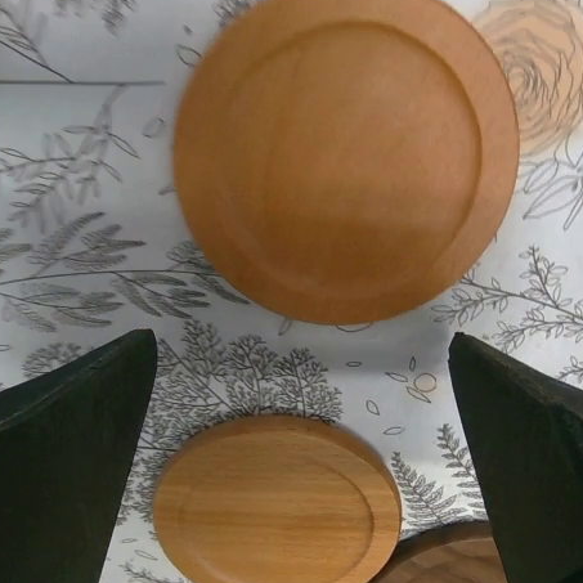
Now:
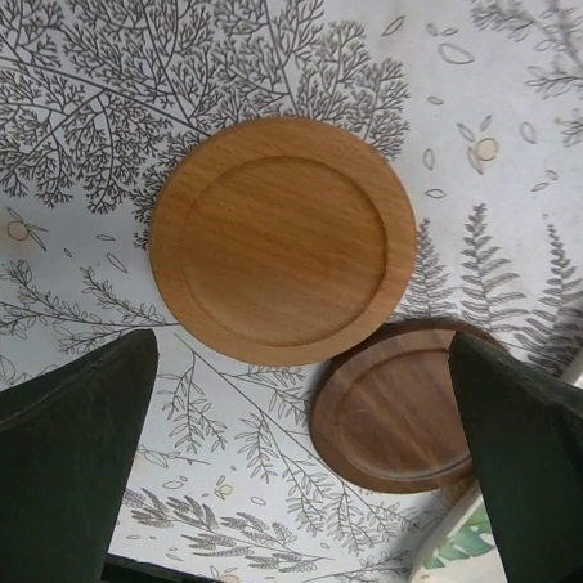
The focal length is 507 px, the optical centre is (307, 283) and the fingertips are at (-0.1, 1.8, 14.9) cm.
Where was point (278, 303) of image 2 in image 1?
[286, 558]
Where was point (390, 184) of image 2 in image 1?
[339, 451]
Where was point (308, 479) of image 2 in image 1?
out of view
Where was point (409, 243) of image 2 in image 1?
[383, 487]
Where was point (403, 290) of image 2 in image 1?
[399, 518]
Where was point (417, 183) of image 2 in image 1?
[371, 428]
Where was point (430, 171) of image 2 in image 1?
[379, 416]
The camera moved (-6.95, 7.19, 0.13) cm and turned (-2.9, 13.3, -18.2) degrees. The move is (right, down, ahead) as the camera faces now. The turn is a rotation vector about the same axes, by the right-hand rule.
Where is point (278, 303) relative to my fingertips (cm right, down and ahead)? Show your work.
In image 1: (286, 558)
Lens distortion: small
Without the rotation = (286, 558) rotated by (2.9, -13.3, 18.2) degrees = (83, 501)
Parallax in y = 501 - 303 = 198 px
Pixels from centre = 501 - 283 = 218 px
Depth = (focal length * move down - pixels from centre * move ahead) / parallax = (507 * 7.19 - 218 * 0.13) / 198 = (3645.33 - 28.34) / 198 = 3616.99 / 198 = 18.3 cm
Right of the camera = (x - centre x) * depth / focal length = (278 - 307) * 18.3 / 507 = -1.0 cm
Down from the camera = (y - centre y) * depth / focal length = (303 - 283) * 18.3 / 507 = 0.7 cm
From the fingertips = (right, down, depth) - fingertips = (-1.0, 0.7, 18.3) - (-0.1, 1.8, 14.9) = (-0.9, -1.1, 3.4) cm
Between the fingers? no
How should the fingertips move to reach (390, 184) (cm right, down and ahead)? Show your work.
In image 1: (339, 451)
Lens distortion: small
Without the rotation = (339, 451) rotated by (2.9, -13.3, 18.2) degrees = (172, 410)
Parallax in y = 410 - 184 = 226 px
Pixels from centre = 410 - 283 = 127 px
Depth = (focal length * move down - pixels from centre * move ahead) / parallax = (507 * 7.19 - 127 * 0.13) / 226 = (3645.33 - 16.51) / 226 = 3628.82 / 226 = 16.1 cm
Right of the camera = (x - centre x) * depth / focal length = (390 - 307) * 16.1 / 507 = 2.6 cm
Down from the camera = (y - centre y) * depth / focal length = (184 - 283) * 16.1 / 507 = -3.1 cm
From the fingertips = (right, down, depth) - fingertips = (2.6, -3.1, 16.1) - (-0.1, 1.8, 14.9) = (2.7, -4.9, 1.2) cm
Between the fingers? no
